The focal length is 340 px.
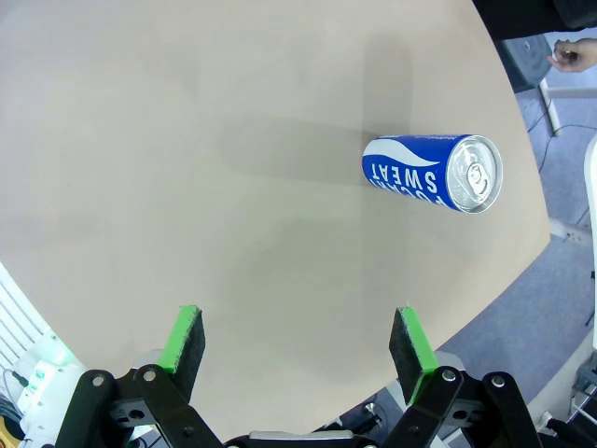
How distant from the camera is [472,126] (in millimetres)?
333

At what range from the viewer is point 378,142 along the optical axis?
0.288m

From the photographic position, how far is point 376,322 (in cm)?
36.3

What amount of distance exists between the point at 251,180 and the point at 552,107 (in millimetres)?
1858

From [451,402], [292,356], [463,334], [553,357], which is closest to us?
[451,402]

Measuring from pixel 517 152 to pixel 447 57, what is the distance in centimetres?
15.5

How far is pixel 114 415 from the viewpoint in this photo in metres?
0.078

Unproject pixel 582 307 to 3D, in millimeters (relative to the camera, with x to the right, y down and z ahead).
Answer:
(2201, 595, 1907)

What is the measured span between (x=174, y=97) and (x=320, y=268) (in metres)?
0.209

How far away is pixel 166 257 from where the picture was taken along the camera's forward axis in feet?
0.953

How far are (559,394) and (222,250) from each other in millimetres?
3442

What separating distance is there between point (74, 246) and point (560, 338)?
2830mm

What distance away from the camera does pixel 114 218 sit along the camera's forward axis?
270mm

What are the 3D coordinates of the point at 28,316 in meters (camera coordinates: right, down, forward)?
(-0.418, 0.132, 0.384)

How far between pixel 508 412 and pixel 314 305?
0.273 metres

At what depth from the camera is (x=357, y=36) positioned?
0.282 meters

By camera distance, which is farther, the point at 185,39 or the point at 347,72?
the point at 347,72

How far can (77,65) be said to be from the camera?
228 mm

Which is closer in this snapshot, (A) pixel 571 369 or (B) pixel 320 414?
(B) pixel 320 414

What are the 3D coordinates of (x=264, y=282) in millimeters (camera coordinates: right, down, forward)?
(-34, 49, 319)

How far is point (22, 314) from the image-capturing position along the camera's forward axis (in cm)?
38.0

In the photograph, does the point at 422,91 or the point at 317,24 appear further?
the point at 422,91

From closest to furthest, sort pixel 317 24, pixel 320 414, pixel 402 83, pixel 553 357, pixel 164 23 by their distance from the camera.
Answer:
pixel 164 23 < pixel 317 24 < pixel 402 83 < pixel 320 414 < pixel 553 357
